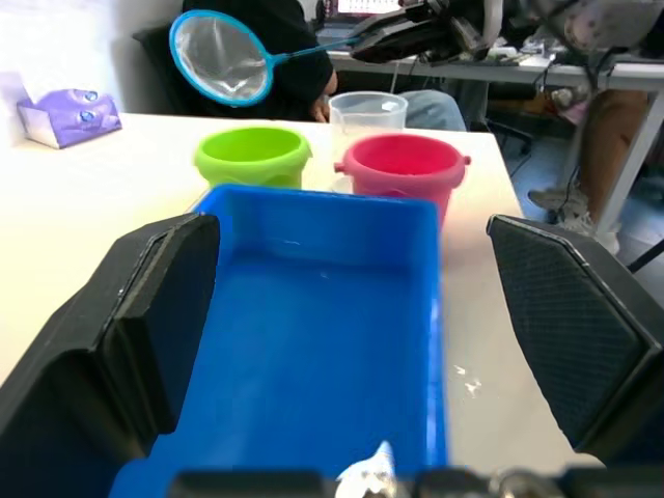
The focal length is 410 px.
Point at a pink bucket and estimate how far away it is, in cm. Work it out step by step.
Location: (395, 165)
Edges: (348, 148), (453, 188)
Size in the image = sqrt((453 - 348)^2 + (188 - 148)^2) = 112 px
Actual size ≈ 10.8 cm
Depth = focal length * actual size / size in the image = 410 * 10.8 / 112 = 39.5 cm
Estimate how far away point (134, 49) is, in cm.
88.4
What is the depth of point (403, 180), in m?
0.344
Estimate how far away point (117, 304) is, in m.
0.058
